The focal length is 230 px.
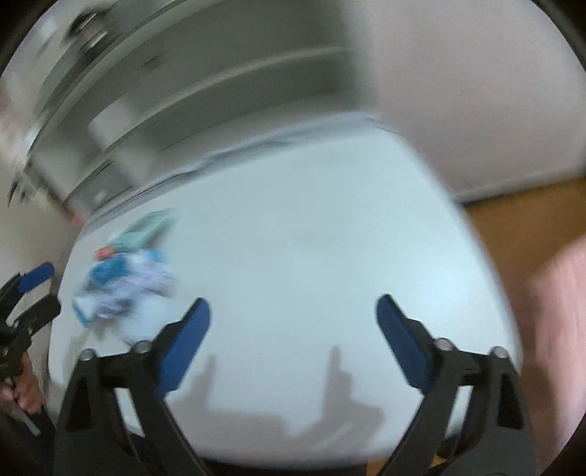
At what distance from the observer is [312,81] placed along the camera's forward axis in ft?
1.367

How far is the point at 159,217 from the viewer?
295 mm

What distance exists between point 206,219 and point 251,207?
0.066 meters

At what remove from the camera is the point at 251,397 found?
0.494 ft

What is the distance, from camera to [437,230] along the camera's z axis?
0.189m

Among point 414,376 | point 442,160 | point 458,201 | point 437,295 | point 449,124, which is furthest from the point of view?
point 458,201

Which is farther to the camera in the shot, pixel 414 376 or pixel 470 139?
pixel 470 139

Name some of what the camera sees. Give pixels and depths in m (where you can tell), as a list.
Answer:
- pale wall [476, 92]
- blue wrapper [125, 289]: 0.188 m
- table [311, 238]: 0.225 m

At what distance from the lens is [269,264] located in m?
0.220

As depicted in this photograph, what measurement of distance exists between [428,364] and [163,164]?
54.2 centimetres

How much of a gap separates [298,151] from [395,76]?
1.170ft

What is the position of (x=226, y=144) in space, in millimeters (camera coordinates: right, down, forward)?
(-128, -180, 384)

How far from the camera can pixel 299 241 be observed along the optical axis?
0.227 metres

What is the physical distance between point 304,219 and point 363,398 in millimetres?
183

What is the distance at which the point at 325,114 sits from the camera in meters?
0.365

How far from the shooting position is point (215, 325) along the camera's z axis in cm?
19.6

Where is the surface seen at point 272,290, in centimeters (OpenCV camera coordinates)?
(-2.1, 4.7, 20.4)

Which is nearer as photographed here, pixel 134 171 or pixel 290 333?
pixel 290 333
